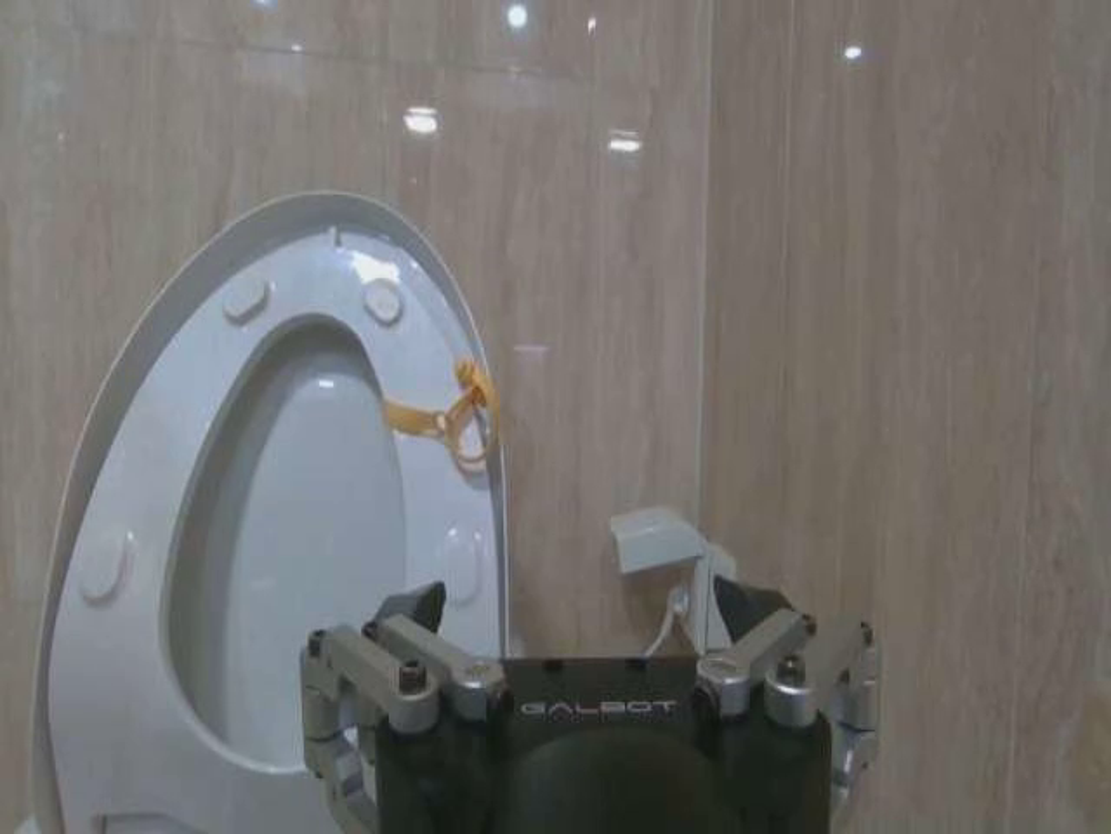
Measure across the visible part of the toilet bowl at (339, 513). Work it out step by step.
Actual size ≈ 38.6 cm
Opposite edges: (61, 513), (504, 513)
Size in pixels = 504 − 61 = 443 px
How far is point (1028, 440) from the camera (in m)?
0.302
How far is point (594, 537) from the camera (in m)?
0.843
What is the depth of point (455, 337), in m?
0.540
